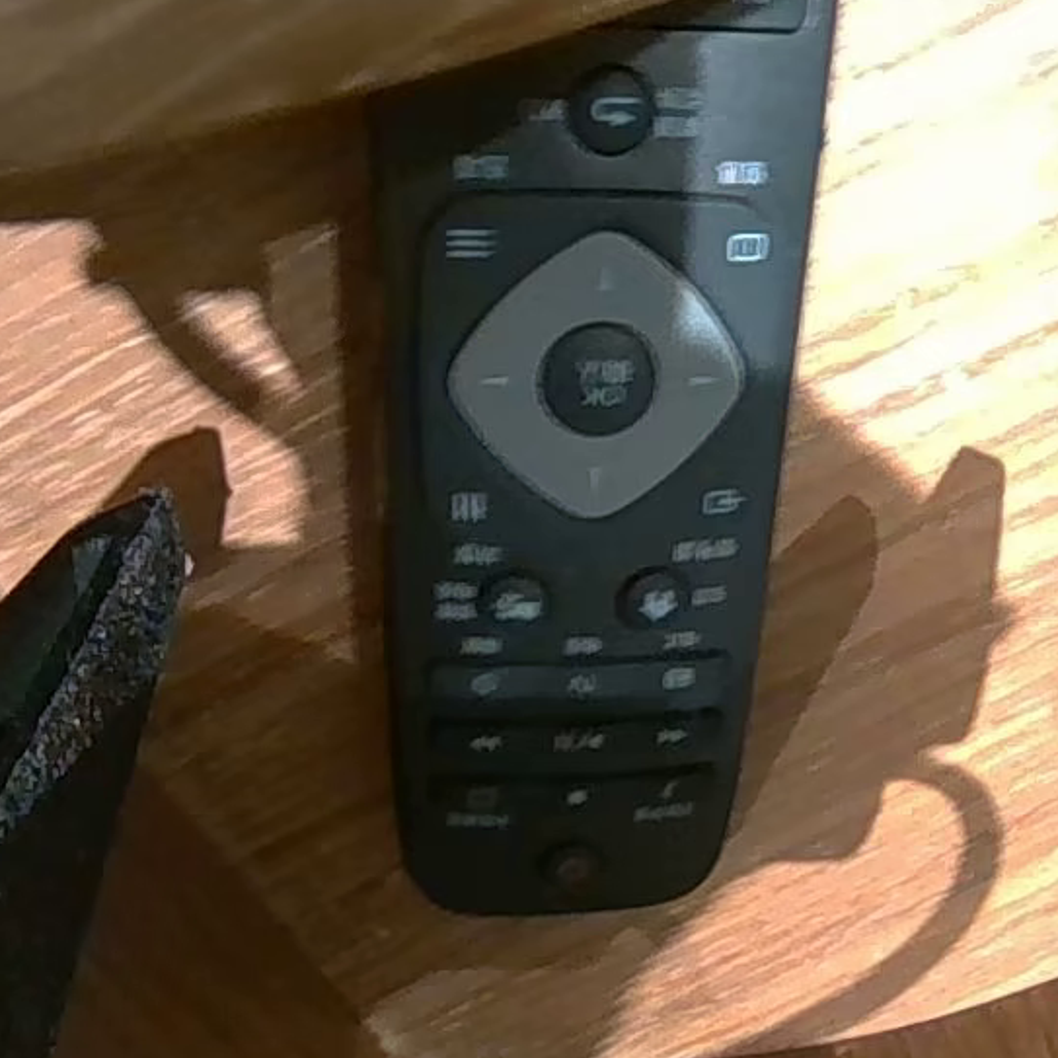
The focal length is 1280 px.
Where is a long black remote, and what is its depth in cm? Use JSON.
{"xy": [593, 168], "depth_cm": 13.6}
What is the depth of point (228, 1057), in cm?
16.5
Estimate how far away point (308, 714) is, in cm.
18.0
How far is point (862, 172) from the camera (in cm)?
15.7
